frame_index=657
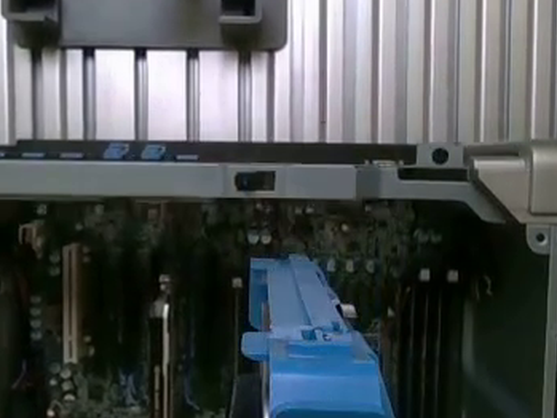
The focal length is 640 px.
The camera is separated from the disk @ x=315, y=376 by 116 millimetres.
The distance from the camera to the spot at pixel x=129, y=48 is 469 millimetres.
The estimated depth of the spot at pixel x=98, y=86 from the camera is 469 millimetres.
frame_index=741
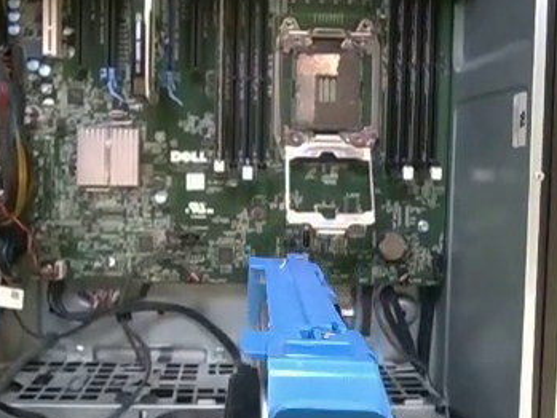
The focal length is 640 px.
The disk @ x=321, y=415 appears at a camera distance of 100 millimetres.
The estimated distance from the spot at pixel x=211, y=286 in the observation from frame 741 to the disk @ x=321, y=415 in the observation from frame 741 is 386 millimetres.
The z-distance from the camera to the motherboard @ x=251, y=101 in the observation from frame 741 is 462 millimetres.
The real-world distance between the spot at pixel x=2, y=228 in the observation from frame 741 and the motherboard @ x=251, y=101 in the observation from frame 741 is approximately 195 millimetres.
